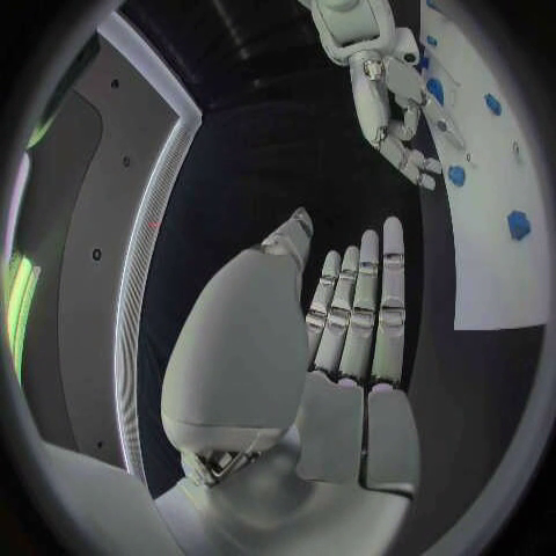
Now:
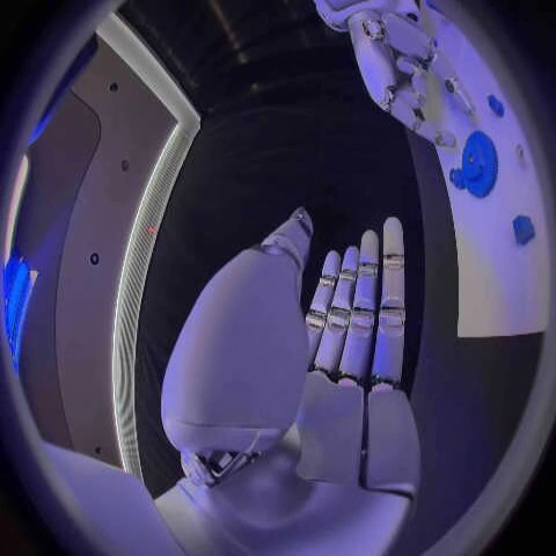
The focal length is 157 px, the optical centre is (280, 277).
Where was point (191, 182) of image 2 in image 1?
[193, 178]
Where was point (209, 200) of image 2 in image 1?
[210, 197]
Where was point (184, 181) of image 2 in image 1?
[186, 177]
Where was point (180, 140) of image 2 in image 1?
[181, 136]
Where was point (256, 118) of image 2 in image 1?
[258, 114]
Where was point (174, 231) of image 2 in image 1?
[175, 227]
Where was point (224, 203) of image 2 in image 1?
[225, 199]
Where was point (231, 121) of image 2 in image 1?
[232, 117]
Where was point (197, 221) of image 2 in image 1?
[199, 218]
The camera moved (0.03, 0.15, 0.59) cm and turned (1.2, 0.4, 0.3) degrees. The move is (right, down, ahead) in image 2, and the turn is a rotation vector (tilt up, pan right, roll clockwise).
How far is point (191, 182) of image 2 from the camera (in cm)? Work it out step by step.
Match in image 1: (193, 178)
Lens distortion: too large to triangulate
Depth ≈ 100.3 cm
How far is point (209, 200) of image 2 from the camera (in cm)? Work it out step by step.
Match in image 1: (210, 197)
Lens distortion: too large to triangulate
Depth ≈ 86.3 cm
